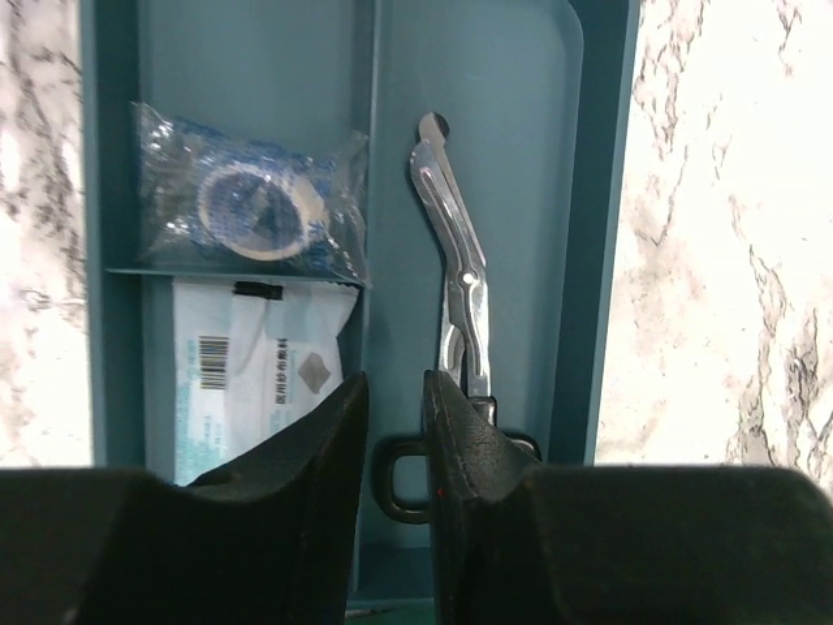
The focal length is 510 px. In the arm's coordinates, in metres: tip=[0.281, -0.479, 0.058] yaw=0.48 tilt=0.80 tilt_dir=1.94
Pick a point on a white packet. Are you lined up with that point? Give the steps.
White packet: at (258, 361)
Spot straight below the gripper: (389, 362)
Gap right in the image ≈ -0.046 m
Gap up in the image ≈ 0.001 m
Image right, in the arm's axes = (cos(yaw), sin(yaw)) = (cos(0.48), sin(0.48)) = (0.887, 0.462)
Image up, in the arm's axes = (-sin(yaw), cos(yaw)) = (-0.462, 0.887)
Move = gap right × image right + gap up × image up = -0.046 × (0.887, 0.462) + 0.001 × (-0.462, 0.887) = (-0.041, -0.020) m
Goal = tip + move = (0.281, -0.479) + (-0.041, -0.020) = (0.240, -0.499) m
Length of the move = √((-0.041)² + (-0.020)²) = 0.046 m
Lined up (within 0.02 m)? 0.046 ≥ 0.02, so no
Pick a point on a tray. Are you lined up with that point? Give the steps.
Tray: at (527, 77)
Spot straight below the gripper: (389, 362)
Gap right in the image ≈ 0.049 m
Gap up in the image ≈ 0.099 m
Image right, in the arm's axes = (cos(yaw), sin(yaw)) = (cos(0.48), sin(0.48)) = (0.887, 0.462)
Image up, in the arm's axes = (-sin(yaw), cos(yaw)) = (-0.462, 0.887)
Move = gap right × image right + gap up × image up = 0.049 × (0.887, 0.462) + 0.099 × (-0.462, 0.887) = (-0.002, 0.110) m
Goal = tip + move = (0.281, -0.479) + (-0.002, 0.110) = (0.279, -0.369) m
Length of the move = √((-0.002)² + 0.110²) = 0.110 m
Lined up (within 0.02 m)? 0.110 ≥ 0.02, so no
